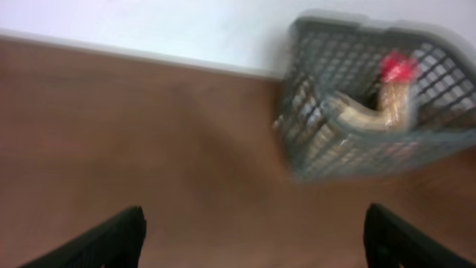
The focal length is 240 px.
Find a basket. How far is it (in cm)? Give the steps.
Position in the image: (341, 49)
Edges: (375, 30), (375, 174)
Size in the image = 174 - 30 = 144 px
Real size: about 34.9 cm
Depth = focal length * real size / size in the image = 240 * 34.9 / 144 = 58.2 cm
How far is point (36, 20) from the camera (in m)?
0.626
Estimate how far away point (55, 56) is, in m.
0.652
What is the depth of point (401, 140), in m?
0.427
